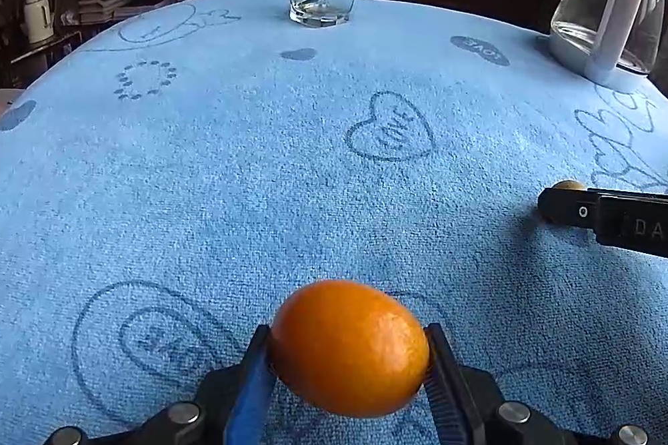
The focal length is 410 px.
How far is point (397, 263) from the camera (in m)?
0.178
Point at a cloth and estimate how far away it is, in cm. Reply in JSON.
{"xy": [217, 155], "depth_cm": 21.5}
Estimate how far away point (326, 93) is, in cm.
27.6
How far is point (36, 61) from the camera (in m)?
1.355
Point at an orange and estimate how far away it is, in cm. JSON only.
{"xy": [347, 348], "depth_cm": 9.4}
